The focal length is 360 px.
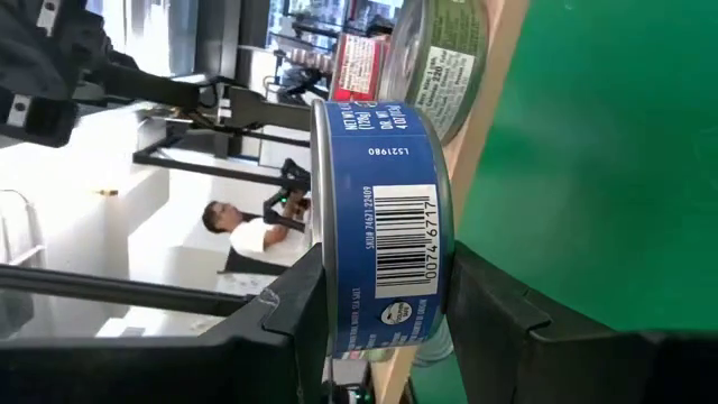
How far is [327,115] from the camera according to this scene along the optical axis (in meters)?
0.106

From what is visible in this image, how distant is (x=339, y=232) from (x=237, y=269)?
12.942 feet

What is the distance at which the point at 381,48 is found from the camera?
27.4cm

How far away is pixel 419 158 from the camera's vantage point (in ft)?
0.327

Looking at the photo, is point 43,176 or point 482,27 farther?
point 43,176

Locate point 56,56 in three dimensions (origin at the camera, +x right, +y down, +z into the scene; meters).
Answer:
(-0.229, -0.109, 0.276)

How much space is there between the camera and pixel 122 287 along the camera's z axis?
25.47 inches

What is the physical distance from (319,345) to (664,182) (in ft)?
0.849

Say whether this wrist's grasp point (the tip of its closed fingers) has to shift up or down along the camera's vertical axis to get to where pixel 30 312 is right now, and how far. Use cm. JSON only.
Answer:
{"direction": "down", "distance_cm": 80.3}

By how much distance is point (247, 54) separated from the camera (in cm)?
419.3

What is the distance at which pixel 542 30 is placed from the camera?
1.319 feet

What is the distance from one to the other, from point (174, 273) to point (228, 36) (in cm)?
266.2

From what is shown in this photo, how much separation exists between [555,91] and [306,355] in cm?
38.3

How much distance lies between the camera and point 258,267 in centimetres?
377.2

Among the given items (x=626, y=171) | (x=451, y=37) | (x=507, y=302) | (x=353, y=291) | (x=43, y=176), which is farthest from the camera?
(x=43, y=176)

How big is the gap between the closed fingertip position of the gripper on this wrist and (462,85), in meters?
0.109

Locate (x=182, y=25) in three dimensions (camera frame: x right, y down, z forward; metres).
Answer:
(-1.883, -1.886, 3.904)

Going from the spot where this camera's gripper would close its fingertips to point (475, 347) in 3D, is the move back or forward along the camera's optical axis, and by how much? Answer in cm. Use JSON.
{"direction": "back", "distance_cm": 3.1}

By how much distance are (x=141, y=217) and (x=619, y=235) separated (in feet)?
14.828

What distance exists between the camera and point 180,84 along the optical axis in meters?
0.559

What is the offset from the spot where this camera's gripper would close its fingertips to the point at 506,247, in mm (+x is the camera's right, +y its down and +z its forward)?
(153, 33, 288)

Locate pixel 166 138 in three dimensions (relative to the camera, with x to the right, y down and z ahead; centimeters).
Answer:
(-108.8, -35.1, 207.7)

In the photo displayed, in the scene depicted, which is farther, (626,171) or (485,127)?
(626,171)

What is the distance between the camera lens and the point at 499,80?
177 mm

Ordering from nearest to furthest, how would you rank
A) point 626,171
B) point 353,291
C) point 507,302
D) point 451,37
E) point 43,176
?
point 507,302 < point 353,291 < point 451,37 < point 626,171 < point 43,176

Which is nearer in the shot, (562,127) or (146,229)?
(562,127)
